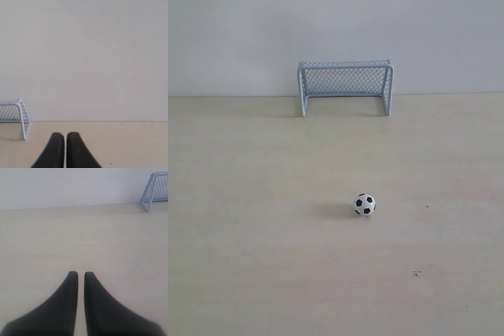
the depth at point 62,114? Reply in plain English.
Answer: Point 62,114 is at a depth of 0.734 m.
Give the depth of point 9,57 relative to the camera. Reply in plain English.
Answer: From the look of it, point 9,57 is 0.642 m from the camera.
Ranking point 127,118 and point 0,160 by distance from the camera, which comes out farther? Reply in plain English.
Answer: Between point 127,118 and point 0,160, the one lying at greater depth is point 127,118.
How far into the scene is point 164,60, counting from the camera? Reply in plain English.
Answer: Relative to the camera, point 164,60 sits at a depth of 0.641 m.
